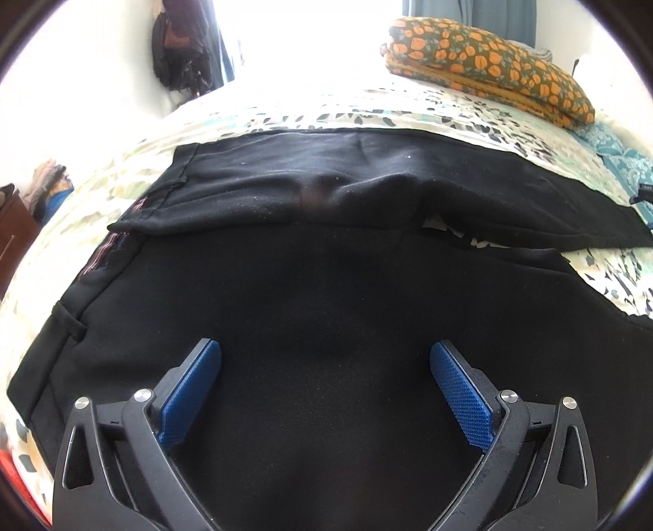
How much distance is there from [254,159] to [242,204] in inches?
3.90

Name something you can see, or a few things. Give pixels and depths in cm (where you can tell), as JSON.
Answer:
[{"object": "black pants", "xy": [326, 286], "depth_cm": 11.1}, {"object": "waistband", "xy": [106, 253]}, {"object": "bed", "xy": [286, 114], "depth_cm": 35.1}, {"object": "orange-flowered pillow", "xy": [489, 61]}]

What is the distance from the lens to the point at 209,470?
6.7cm

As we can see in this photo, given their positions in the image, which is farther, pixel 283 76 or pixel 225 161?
pixel 283 76

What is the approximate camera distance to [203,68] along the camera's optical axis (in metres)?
1.46

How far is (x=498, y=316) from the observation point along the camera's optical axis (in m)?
0.10

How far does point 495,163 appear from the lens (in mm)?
236

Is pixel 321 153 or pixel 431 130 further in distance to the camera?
pixel 431 130

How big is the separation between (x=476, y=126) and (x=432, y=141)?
0.21m

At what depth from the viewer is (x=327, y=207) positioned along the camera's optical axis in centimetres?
13.0

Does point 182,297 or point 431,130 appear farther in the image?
point 431,130

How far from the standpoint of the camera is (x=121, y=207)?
0.730 feet

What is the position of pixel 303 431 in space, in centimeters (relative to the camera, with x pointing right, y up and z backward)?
(-0.7, -6.0, -8.0)

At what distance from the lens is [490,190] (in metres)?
0.18

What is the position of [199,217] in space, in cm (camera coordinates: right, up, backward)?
(-7.5, 3.2, -13.8)

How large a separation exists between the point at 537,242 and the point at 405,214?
115 mm

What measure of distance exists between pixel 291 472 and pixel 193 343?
0.07 metres

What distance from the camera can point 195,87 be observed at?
155.4 centimetres
